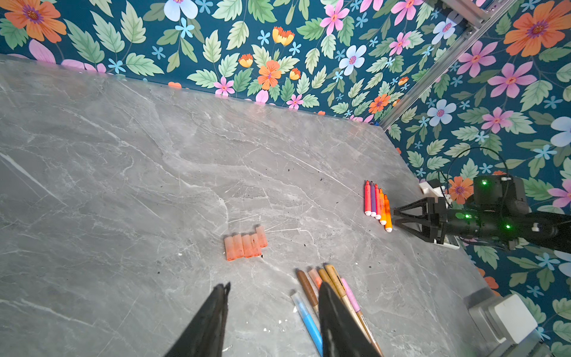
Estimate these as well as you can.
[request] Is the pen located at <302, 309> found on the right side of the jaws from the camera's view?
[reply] Yes.
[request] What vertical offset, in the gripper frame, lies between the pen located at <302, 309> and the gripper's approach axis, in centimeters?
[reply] Down 24.9cm.
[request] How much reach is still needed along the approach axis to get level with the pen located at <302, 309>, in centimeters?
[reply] 14.7cm.
